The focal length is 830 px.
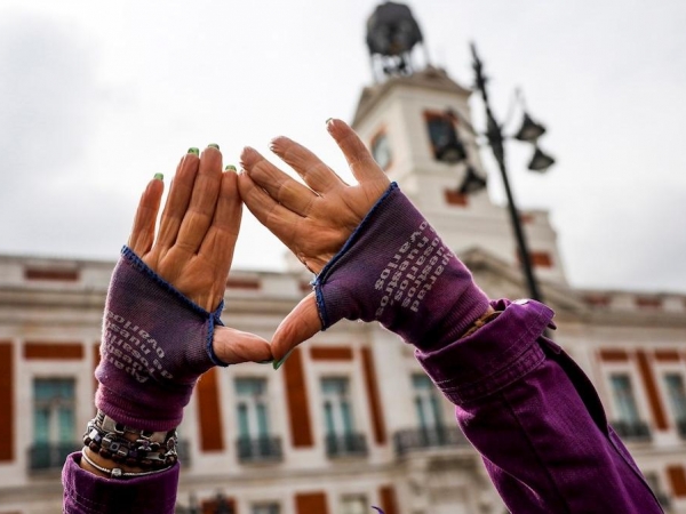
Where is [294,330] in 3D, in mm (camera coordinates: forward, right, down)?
(1602, -93, 141)

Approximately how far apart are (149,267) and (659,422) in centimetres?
2506

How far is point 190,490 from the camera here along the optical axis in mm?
18046

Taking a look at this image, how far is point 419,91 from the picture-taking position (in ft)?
89.4

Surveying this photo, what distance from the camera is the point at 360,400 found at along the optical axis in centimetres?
2073

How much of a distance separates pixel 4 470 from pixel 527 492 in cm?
1701

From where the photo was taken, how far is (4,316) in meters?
17.6

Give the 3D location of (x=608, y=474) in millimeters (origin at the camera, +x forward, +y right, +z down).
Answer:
(1491, 478, 391)

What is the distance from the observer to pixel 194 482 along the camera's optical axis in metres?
18.2

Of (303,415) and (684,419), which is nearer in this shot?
(303,415)

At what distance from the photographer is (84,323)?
18.4 meters

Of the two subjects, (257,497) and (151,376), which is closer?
(151,376)

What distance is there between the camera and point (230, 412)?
1917cm

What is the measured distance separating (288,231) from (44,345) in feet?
57.1

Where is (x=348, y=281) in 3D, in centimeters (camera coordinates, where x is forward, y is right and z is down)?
(161, 1, 5)

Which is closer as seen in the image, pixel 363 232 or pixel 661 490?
pixel 363 232

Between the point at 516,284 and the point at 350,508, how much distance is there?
816cm

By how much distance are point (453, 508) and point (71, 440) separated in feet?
29.7

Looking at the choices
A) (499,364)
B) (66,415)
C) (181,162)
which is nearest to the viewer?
(499,364)

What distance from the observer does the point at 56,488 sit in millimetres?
16714

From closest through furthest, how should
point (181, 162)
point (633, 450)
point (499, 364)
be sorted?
point (499, 364) → point (181, 162) → point (633, 450)

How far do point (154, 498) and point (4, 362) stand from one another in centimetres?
1708

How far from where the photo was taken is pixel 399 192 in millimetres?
1690
